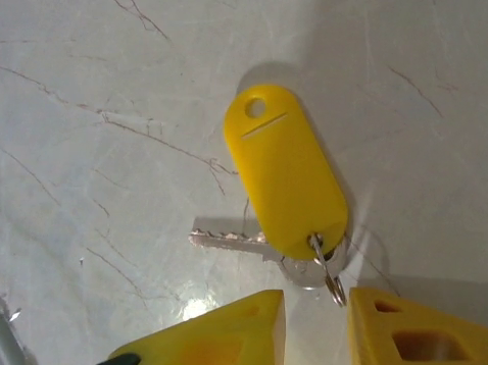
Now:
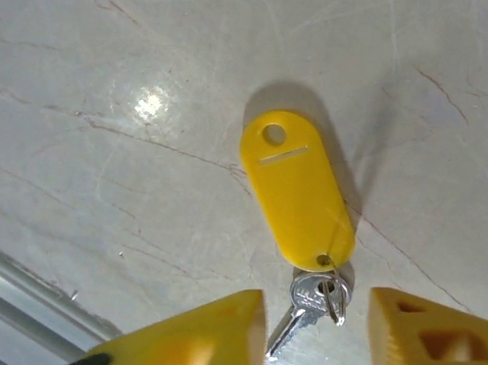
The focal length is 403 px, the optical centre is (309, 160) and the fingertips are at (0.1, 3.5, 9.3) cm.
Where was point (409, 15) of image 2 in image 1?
[380, 24]
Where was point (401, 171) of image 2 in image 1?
[378, 167]
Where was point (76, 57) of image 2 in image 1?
[115, 65]
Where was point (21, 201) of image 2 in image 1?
[19, 195]
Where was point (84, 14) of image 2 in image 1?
[132, 34]
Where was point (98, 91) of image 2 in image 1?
[122, 91]
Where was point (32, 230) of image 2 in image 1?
[12, 228]
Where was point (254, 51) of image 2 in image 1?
[251, 56]
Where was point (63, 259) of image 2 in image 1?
[26, 265]
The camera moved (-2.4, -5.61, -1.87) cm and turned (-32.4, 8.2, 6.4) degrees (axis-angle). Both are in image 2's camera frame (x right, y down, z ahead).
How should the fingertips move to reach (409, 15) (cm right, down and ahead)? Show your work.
Match in image 1: (380, 24)
Lens distortion: small
With the camera's turn undone = (380, 24) rotated by (32.4, -8.2, -6.4) degrees = (300, -341)
Shift in y = -341 - 15 = -356 px
Pixels from centre = -341 - 160 = -501 px
Depth = (focal length * move down - pixels from centre * move ahead) / shift = (403 * (-5.61) - (-501) * (-1.87)) / (-356) = (-2260.83 - 936.87) / (-356) = -3197.7 / (-356) = 9.0 cm
Right of the camera = (x - centre x) * depth / focal length = (409 - 309) * 9.0 / 403 = 2.2 cm
Down from the camera = (y - centre y) * depth / focal length = (15 - 160) * 9.0 / 403 = -3.2 cm
Offset = (right, down, depth) - fingertips = (2.2, -3.2, 9.0) - (0.1, 3.5, 9.3) = (2.1, -6.7, -0.3) cm
Between the fingers? no
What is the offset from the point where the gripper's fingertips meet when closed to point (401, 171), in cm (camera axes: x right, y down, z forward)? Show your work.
Match in image 1: (378, 167)
Lens distortion: small
With the camera's turn undone = (378, 167) rotated by (32.4, -8.2, -6.4) degrees = (311, -90)
Shift in y = -90 - 171 = -261 px
Pixels from centre = -90 - 160 = -250 px
Depth = (focal length * move down - pixels from centre * move ahead) / shift = (403 * (-5.61) - (-250) * (-1.87)) / (-261) = (-2260.83 - 467.5) / (-261) = -2728.33 / (-261) = 10.5 cm
Right of the camera = (x - centre x) * depth / focal length = (401 - 309) * 10.5 / 403 = 2.4 cm
Down from the camera = (y - centre y) * depth / focal length = (171 - 160) * 10.5 / 403 = 0.3 cm
Offset = (right, down, depth) - fingertips = (2.4, 0.3, 10.5) - (0.1, 3.5, 9.3) = (2.3, -3.2, 1.2) cm
Between the fingers? no
